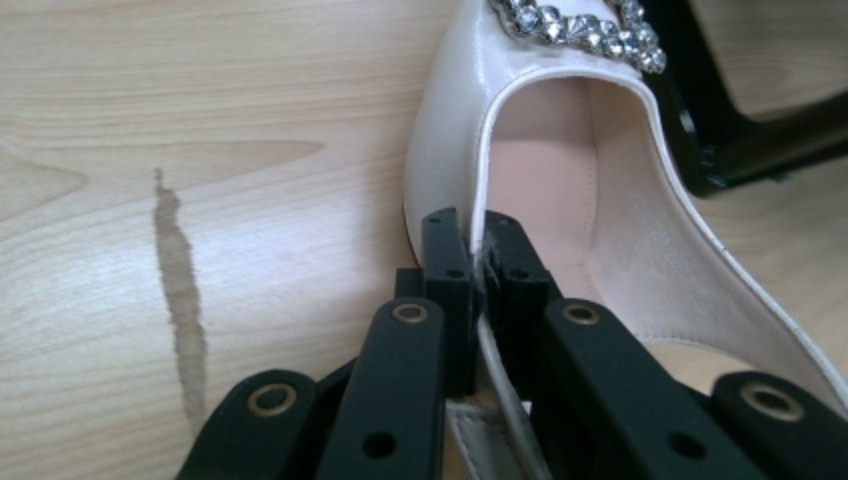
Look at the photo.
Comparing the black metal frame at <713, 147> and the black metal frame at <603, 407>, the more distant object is the black metal frame at <713, 147>.
